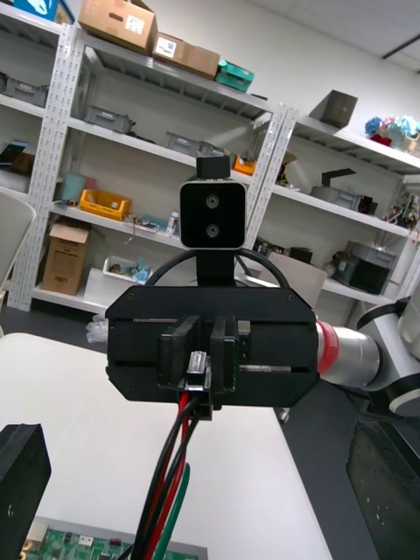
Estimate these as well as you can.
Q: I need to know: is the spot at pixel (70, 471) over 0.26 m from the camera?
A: yep
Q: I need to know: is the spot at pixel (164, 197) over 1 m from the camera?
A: yep
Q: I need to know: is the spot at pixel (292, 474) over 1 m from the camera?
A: nope
